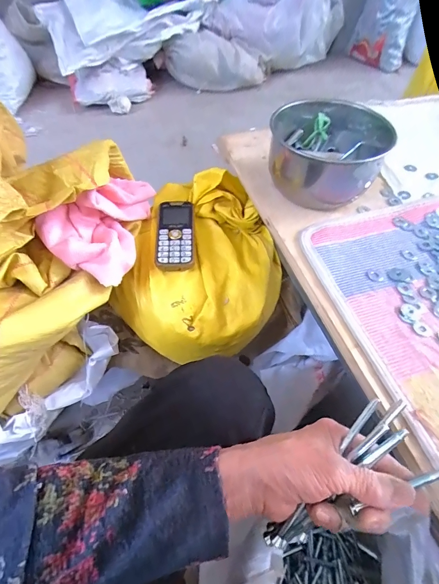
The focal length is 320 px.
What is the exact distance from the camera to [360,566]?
51.1 cm

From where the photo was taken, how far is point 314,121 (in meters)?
0.519

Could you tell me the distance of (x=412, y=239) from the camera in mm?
443

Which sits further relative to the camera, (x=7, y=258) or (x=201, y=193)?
(x=201, y=193)

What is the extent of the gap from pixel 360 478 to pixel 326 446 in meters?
0.030

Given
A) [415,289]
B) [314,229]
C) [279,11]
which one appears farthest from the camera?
[279,11]

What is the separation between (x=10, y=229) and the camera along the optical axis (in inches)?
16.07

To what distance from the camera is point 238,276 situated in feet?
1.657

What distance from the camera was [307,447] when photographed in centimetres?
25.0

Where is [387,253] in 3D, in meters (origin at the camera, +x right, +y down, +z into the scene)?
(0.220, -0.051, 0.423)

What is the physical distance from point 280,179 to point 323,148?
89mm

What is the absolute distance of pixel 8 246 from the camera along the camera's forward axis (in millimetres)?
417

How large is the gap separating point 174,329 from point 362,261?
26.9cm

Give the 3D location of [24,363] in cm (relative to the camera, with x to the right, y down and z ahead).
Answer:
(-25.3, 9.2, 41.8)

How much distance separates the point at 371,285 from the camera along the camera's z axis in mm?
392

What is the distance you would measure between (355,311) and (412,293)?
3.04 inches

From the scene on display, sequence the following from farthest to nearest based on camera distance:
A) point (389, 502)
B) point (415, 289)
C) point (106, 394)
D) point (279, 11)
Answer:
1. point (279, 11)
2. point (106, 394)
3. point (415, 289)
4. point (389, 502)

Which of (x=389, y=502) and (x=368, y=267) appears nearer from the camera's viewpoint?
(x=389, y=502)

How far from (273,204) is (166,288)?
8.18 inches

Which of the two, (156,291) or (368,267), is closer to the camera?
(368,267)

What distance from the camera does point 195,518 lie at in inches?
9.85

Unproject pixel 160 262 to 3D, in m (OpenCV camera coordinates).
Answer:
(-0.086, -0.043, 0.469)

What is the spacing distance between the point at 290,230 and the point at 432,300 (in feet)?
0.635
